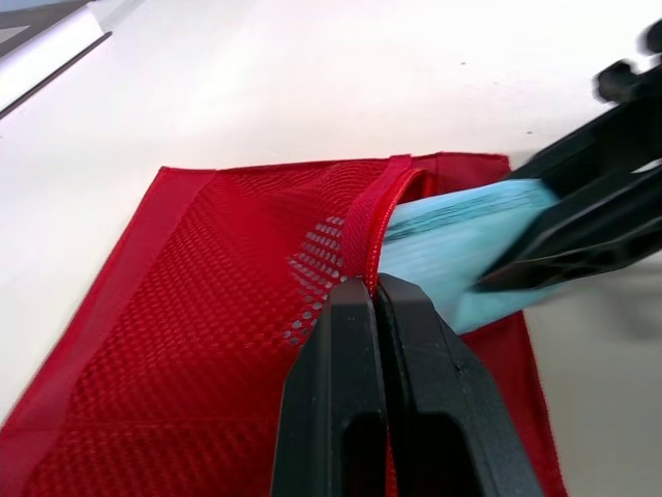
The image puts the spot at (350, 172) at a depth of 20.9 cm.
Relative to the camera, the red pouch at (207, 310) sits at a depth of 16.5 cm.
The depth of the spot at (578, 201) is 12.2 cm.
